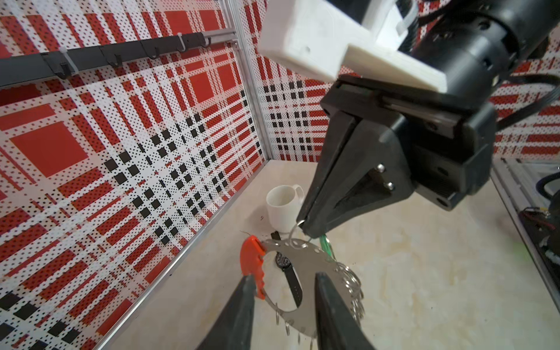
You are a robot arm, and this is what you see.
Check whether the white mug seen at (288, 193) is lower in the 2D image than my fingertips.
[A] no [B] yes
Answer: [A] no
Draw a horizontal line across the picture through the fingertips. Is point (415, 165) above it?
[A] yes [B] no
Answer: [A] yes
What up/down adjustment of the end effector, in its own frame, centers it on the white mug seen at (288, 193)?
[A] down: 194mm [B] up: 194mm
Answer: [A] down: 194mm
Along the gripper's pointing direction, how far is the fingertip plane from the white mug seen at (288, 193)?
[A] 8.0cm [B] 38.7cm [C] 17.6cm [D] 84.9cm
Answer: [B] 38.7cm
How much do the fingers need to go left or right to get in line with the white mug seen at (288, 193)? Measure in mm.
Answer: Right: 18mm.
